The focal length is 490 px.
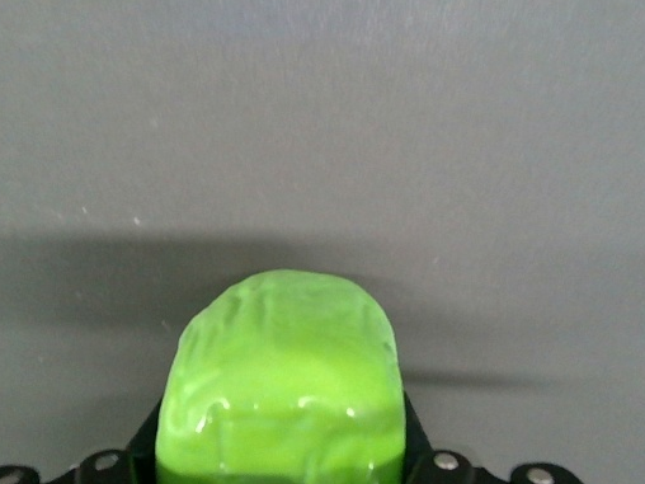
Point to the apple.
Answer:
[279, 403]

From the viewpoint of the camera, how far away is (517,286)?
175 millimetres

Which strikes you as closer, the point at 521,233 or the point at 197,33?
the point at 197,33

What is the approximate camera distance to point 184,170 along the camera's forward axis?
0.515 ft

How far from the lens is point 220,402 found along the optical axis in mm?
108

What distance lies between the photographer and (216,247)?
16.4cm

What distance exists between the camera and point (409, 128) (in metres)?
0.16

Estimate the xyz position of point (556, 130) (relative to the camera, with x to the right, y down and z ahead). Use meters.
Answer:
(0.077, -0.037, 0.162)

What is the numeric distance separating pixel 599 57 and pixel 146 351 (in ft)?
0.59

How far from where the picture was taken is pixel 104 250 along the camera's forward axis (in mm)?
161

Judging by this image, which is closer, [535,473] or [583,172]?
[535,473]

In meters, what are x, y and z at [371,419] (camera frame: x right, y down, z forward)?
(0.011, 0.040, 0.111)

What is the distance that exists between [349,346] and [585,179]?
0.348 ft

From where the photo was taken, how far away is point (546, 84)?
0.520 ft

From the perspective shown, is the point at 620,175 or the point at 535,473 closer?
the point at 535,473

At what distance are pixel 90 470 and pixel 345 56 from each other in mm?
132

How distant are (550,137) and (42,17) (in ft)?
0.53

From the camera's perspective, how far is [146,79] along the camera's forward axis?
0.491ft
